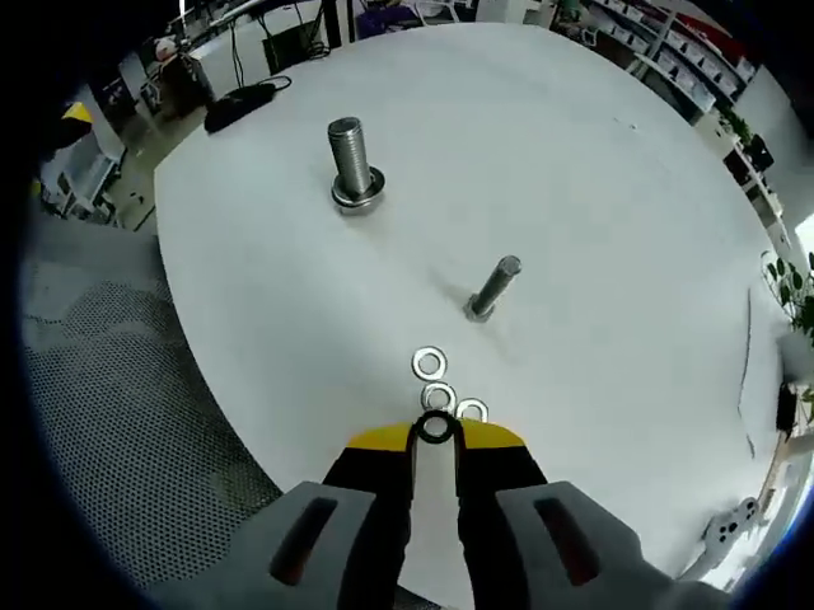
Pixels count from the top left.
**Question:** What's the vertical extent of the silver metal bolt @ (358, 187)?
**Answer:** 6.6 centimetres.

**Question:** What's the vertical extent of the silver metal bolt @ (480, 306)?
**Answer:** 6.0 centimetres.

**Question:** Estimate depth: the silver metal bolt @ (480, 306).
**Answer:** 14.2 centimetres.

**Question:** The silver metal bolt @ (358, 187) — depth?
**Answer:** 15.4 centimetres.

